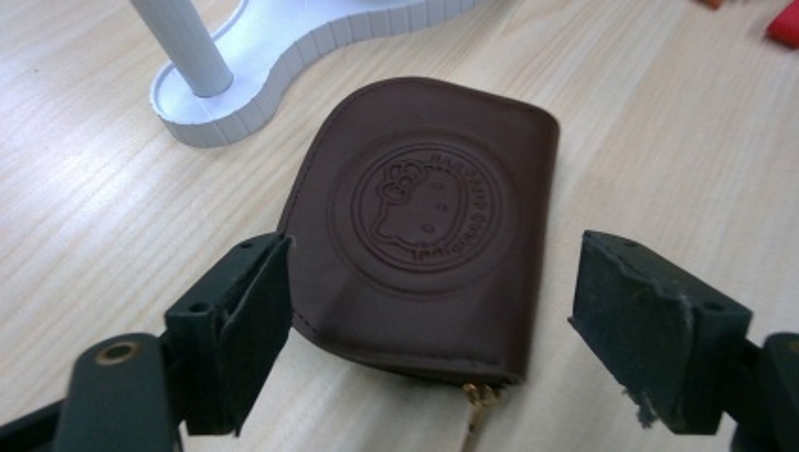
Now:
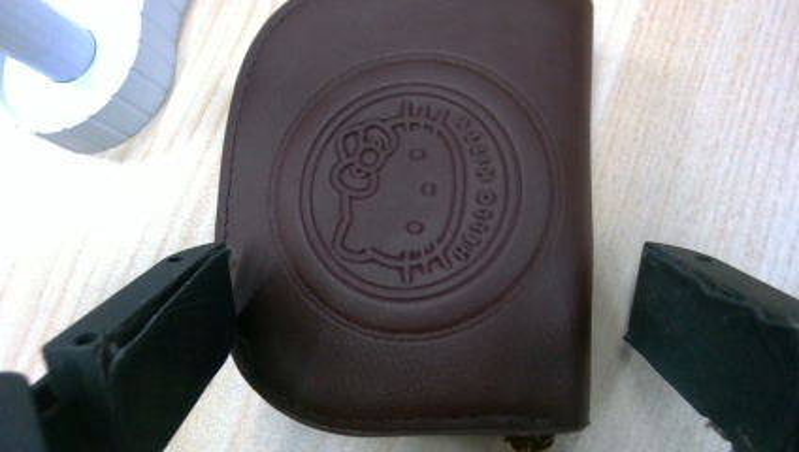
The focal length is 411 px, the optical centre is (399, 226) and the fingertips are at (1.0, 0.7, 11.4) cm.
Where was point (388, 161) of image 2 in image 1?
[417, 186]
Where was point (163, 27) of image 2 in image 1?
[280, 81]
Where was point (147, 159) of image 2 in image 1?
[237, 161]
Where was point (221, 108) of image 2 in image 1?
[302, 140]
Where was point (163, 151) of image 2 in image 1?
[250, 158]
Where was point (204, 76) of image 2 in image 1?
[295, 118]
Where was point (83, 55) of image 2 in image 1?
[222, 85]
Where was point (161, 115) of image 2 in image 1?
[256, 135]
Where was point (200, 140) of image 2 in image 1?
[281, 155]
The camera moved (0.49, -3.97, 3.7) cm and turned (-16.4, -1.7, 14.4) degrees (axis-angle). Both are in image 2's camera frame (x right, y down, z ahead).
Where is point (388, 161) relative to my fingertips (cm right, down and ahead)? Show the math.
Same point in image 1: (417, 186)
Lens distortion: small
Corrected for the turn = (417, 186) rotated by (16.4, 1.7, -14.4) degrees = (404, 56)
Shift in y = 56 − 161 = -105 px
Pixels from centre = 56 − 226 = -170 px
Depth = (focal length × move down − pixels from centre × move ahead) ÷ shift = (411 × (-3.97) − (-170) × 3.7) ÷ (-105) = (-1631.67 − (-629)) ÷ (-105) = -1002.67 ÷ (-105) = 9.5 cm
Right of the camera = (x − centre x) × depth ÷ focal length = (388 − 399) × 9.5 ÷ 411 = -0.3 cm
Down from the camera = (y − centre y) × depth ÷ focal length = (161 − 226) × 9.5 ÷ 411 = -1.5 cm
From the fingertips = (right, down, depth) − fingertips = (-0.3, -1.5, 9.5) − (1.0, 0.7, 11.4) = (-1.3, -2.2, -1.9) cm
If I closed now, would that point be between the fingertips? no
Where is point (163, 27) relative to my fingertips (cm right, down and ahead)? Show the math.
Same point in image 1: (280, 81)
Lens distortion: small
Corrected for the turn = (280, 81) rotated by (16.4, 1.7, -14.4) degrees = (224, -26)
Shift in x = 224 − 163 = 61 px
Pixels from centre = 224 − 399 = -175 px
Depth = (focal length × move right − pixels from centre × move ahead) ÷ shift = (411 × 0.49 − (-175) × 3.7) ÷ 61 = (201.39 − (-647.5)) ÷ 61 = 848.89 ÷ 61 = 13.9 cm
Right of the camera = (x − centre x) × depth ÷ focal length = (163 − 399) × 13.9 ÷ 411 = -8.0 cm
Down from the camera = (y − centre y) × depth ÷ focal length = (27 − 226) × 13.9 ÷ 411 = -6.7 cm
From the fingertips = (right, down, depth) − fingertips = (-8.0, -6.7, 13.9) − (1.0, 0.7, 11.4) = (-9.0, -7.4, 2.5) cm
If I closed now, would that point be between the fingertips? no
